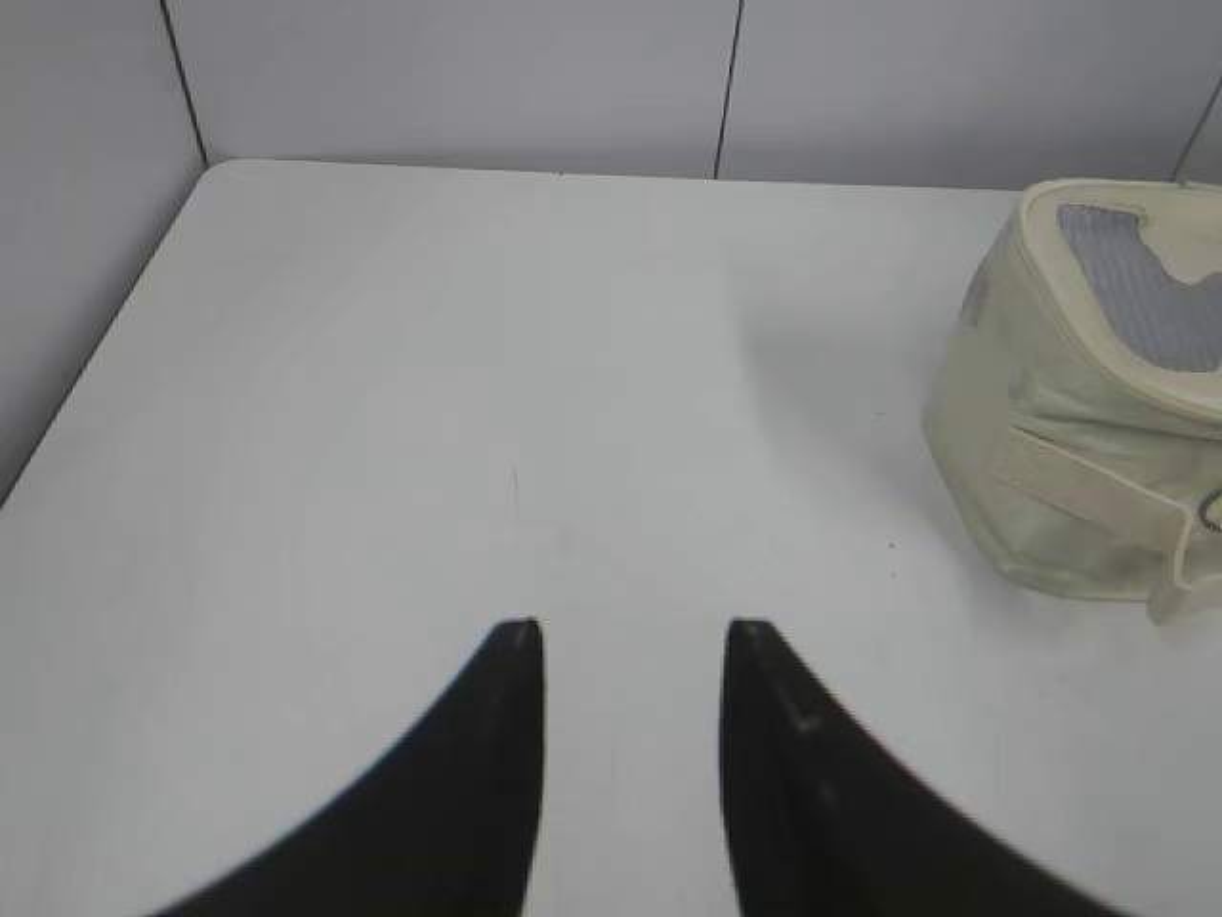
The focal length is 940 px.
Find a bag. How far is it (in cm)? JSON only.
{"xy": [1070, 459], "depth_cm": 39.3}
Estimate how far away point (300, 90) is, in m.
0.693
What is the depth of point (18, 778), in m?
0.366
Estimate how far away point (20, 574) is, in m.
0.435
